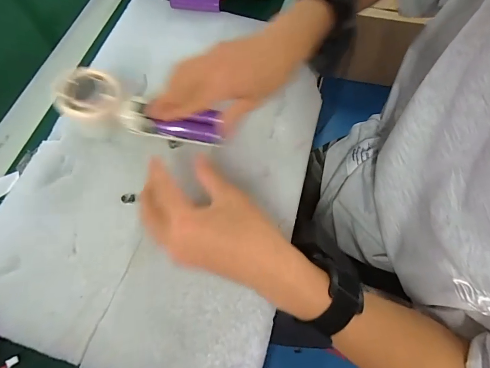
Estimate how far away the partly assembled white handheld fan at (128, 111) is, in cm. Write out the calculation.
Edges: (56, 87), (222, 136)
Actual span ≈ 17.7 cm
Apparent span = √((222 − 56)² + (136 − 87)²) = 173 px
Focal length ≈ 320 px
Distance = focal length × actual span ÷ apparent span = 320 × 17.7 ÷ 173 = 32.7 cm
